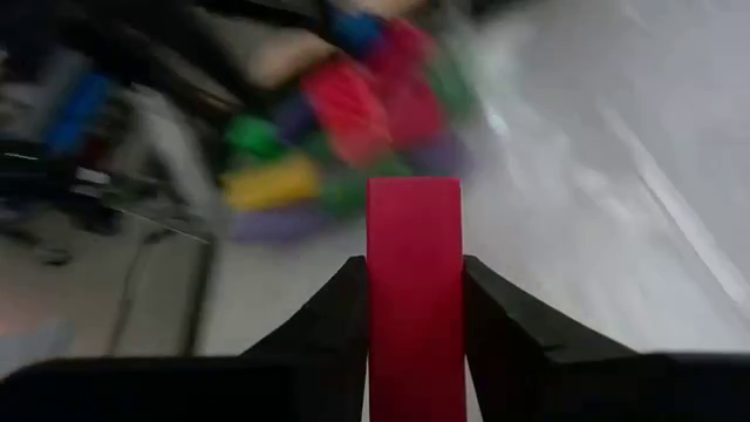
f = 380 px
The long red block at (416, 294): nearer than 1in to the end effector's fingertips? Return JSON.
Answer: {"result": true}
